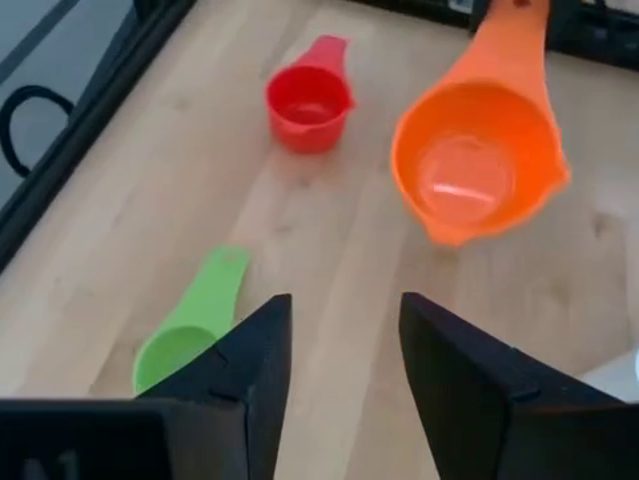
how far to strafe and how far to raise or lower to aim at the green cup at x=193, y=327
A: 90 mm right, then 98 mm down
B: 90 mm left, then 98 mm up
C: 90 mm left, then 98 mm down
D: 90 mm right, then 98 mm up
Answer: C
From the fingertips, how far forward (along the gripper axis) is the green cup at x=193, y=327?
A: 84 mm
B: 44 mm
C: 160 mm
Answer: C
